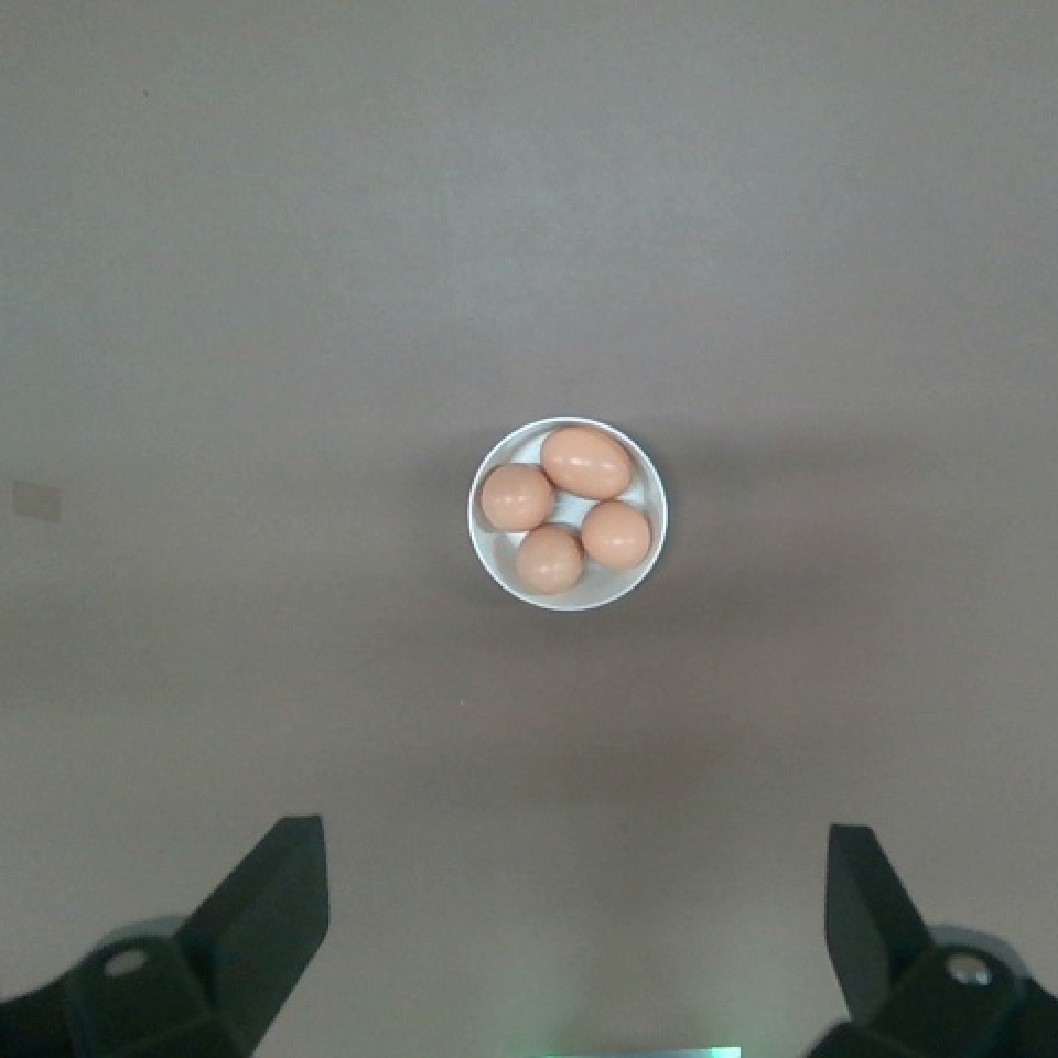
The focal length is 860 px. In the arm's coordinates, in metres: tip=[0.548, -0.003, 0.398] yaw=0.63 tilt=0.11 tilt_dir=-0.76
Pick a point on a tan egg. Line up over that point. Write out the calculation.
Tan egg: at (587, 463)
Spot straight below the gripper: (604, 498)
Error right in the image ≈ -0.009 m
Error up in the image ≈ 0.023 m
Image right, in the arm's axes = (cos(yaw), sin(yaw)) = (cos(0.63), sin(0.63)) = (0.808, 0.589)
Image up, in the arm's axes = (-sin(yaw), cos(yaw)) = (-0.589, 0.808)
Move = error right * image right + error up * image up = -0.009 * (0.808, 0.589) + 0.023 * (-0.589, 0.808) = (-0.021, 0.013) m
New position = tip + move = (0.548, -0.003) + (-0.021, 0.013) = (0.527, 0.010) m
Distance to move = sqrt((-0.021)^2 + 0.013^2) = 0.025 m
Lined up before the move (within 0.02 m)? 0.025 >= 0.02, so no
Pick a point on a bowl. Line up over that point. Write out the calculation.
Bowl: at (602, 585)
Spot straight below the gripper: (604, 498)
Error right in the image ≈ -0.002 m
Error up in the image ≈ -0.053 m
Image right, in the arm's axes = (cos(yaw), sin(yaw)) = (cos(0.63), sin(0.63)) = (0.808, 0.589)
Image up, in the arm's axes = (-sin(yaw), cos(yaw)) = (-0.589, 0.808)
Move = error right * image right + error up * image up = -0.002 * (0.808, 0.589) + (-0.053) * (-0.589, 0.808) = (0.030, -0.044) m
New position = tip + move = (0.548, -0.003) + (0.030, -0.044) = (0.578, -0.047) m
Distance to move = sqrt(0.030^2 + (-0.044)^2) = 0.053 m
Lined up before the move (within 0.02 m)? 0.053 >= 0.02, so no
